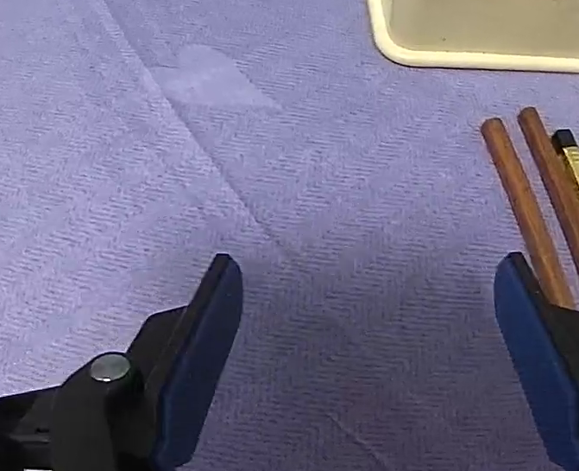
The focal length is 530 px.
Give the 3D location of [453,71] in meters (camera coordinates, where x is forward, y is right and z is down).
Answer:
(0.185, 0.061, -0.061)

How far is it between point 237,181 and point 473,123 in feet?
0.27

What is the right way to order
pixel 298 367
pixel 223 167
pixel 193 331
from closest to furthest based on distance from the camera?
pixel 193 331 → pixel 298 367 → pixel 223 167

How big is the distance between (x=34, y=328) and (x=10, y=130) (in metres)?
0.07

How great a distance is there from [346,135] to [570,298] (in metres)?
0.09

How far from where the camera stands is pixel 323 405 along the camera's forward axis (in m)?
0.13

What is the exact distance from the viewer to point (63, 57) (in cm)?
18.2

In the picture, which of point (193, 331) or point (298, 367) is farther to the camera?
point (298, 367)

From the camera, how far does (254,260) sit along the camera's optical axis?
149 mm

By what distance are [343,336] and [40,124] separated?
0.12m

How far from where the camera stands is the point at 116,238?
5.92 inches

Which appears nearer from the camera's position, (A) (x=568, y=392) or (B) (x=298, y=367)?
(A) (x=568, y=392)

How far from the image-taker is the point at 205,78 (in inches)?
7.04

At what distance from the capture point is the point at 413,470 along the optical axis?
0.12 meters

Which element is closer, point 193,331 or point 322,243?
point 193,331

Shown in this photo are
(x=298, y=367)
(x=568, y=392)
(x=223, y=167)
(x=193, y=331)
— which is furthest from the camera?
(x=223, y=167)

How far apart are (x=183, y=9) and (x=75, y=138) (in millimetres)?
71

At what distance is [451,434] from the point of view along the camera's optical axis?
0.13 meters

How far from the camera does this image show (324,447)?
0.412ft

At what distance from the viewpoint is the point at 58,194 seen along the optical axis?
156 millimetres

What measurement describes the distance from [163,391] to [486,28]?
0.16 meters

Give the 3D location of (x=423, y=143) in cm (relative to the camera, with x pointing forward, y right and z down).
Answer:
(16.9, 4.4, -3.0)

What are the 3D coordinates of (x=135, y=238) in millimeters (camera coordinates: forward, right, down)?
(150, -45, 2)
